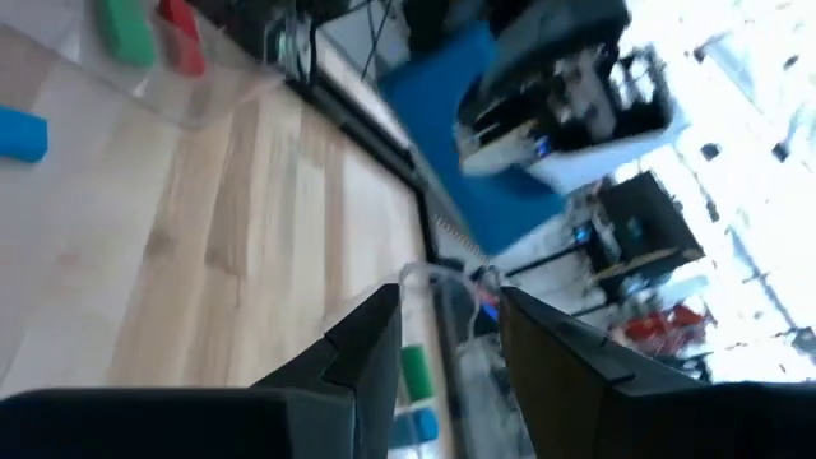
Poking the green block near x=125, y=32 so it moves toward the image's vertical centre line: left or right side?
Answer: left
In the picture, is moving to the green block near x=125, y=32 from the centre a move away from or towards the right edge?
Answer: away from
